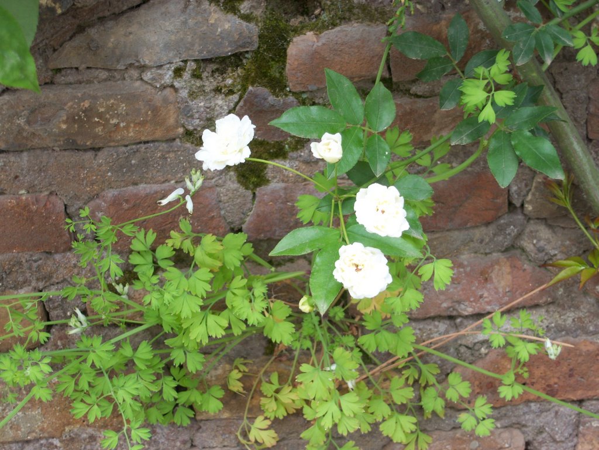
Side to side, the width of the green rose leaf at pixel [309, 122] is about 2.1 cm.
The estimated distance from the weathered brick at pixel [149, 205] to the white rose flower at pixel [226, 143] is 10.8 cm.
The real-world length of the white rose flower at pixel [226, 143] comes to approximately 4.3 cm.
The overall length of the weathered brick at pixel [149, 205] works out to 9.9 cm.
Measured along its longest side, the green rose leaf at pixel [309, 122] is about 4.9 cm.
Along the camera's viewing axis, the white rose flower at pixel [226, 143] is 54.5 cm out.
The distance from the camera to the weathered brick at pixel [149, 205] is 62.2 cm.
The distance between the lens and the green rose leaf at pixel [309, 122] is 55.3 cm.
